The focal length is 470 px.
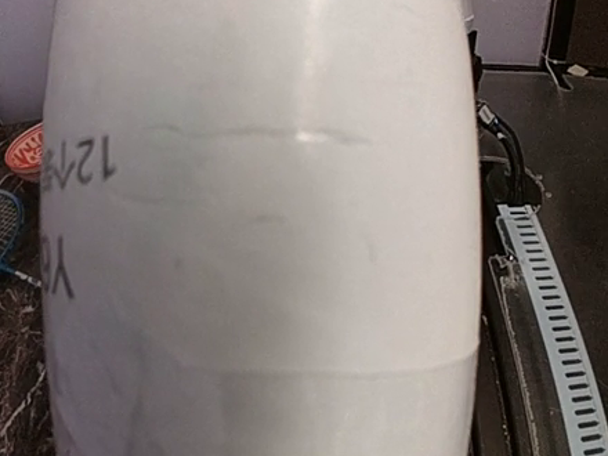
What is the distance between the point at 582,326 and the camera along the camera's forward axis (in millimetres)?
352

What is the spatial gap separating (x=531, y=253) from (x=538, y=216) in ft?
0.186

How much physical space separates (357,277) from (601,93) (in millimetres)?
783

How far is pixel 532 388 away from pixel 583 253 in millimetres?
165

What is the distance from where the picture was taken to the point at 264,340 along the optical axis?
0.151 ft

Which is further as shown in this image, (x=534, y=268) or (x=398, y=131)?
(x=534, y=268)

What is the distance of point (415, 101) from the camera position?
2.00 inches

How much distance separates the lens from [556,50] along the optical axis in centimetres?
65.3

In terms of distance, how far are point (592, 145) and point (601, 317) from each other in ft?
0.914

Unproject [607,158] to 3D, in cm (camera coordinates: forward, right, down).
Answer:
(51.4, 38.6, -8.9)

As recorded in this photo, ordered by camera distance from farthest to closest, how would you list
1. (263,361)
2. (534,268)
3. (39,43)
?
(39,43)
(534,268)
(263,361)

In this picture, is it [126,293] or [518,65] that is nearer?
[126,293]

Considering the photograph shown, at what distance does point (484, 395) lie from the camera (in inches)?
12.68

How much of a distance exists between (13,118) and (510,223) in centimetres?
87.8

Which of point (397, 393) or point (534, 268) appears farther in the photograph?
point (534, 268)

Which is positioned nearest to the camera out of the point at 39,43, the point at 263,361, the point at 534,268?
the point at 263,361

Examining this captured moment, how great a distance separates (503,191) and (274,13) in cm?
49.0

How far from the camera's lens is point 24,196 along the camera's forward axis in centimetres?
53.4

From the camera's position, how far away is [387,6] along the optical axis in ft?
0.160

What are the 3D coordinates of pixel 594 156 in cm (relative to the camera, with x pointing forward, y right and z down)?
(51.8, 36.7, -9.0)

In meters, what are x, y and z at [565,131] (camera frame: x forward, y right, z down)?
(0.557, 0.349, -0.127)

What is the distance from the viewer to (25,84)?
74.5 centimetres

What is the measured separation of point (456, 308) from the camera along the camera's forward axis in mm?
55
